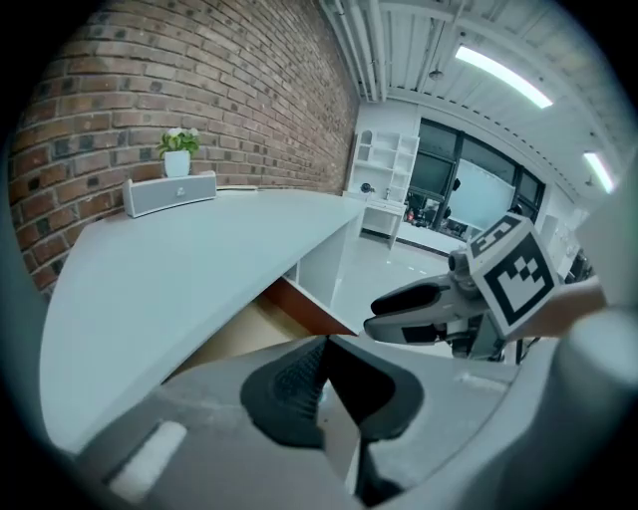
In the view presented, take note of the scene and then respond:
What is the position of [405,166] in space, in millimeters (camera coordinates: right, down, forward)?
(1347, -1562, 2100)

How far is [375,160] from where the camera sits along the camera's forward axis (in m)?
2.223

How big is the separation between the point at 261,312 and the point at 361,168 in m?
2.797

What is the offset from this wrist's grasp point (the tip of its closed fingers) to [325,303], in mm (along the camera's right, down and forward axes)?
(-1, 247, 909)

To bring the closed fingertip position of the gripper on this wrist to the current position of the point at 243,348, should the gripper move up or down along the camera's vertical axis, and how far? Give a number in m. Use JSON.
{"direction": "down", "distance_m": 0.123}

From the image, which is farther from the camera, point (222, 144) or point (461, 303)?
point (222, 144)

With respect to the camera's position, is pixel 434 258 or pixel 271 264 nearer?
pixel 271 264

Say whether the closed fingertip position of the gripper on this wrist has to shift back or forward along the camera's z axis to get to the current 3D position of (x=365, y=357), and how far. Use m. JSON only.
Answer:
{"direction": "back", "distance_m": 0.034}

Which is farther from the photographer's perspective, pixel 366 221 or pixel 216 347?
pixel 366 221

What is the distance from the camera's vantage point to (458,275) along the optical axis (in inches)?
4.74

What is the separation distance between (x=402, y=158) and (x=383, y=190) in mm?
636

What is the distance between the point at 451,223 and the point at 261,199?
3.718 m

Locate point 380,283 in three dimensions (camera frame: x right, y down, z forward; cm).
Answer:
(57.8, 24.2, 149.6)

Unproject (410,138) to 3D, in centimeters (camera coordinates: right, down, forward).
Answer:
(138.8, -197.0, 184.8)

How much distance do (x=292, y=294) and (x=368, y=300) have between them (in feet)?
3.512

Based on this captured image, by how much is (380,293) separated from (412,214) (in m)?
2.354

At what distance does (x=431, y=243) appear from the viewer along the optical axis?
8.819 feet

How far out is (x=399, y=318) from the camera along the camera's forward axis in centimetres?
13.1

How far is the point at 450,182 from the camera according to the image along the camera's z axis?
2.243 meters

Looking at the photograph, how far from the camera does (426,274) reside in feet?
5.974

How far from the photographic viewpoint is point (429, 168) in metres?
2.330

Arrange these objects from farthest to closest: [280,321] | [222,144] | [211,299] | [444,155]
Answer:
[444,155]
[222,144]
[280,321]
[211,299]

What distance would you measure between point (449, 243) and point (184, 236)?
11.989 ft

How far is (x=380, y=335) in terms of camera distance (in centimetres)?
14.4

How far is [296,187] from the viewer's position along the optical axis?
47.15 inches

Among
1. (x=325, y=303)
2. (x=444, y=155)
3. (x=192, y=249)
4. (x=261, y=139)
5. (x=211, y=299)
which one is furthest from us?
(x=444, y=155)

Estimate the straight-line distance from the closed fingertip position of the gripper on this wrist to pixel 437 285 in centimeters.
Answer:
13.1
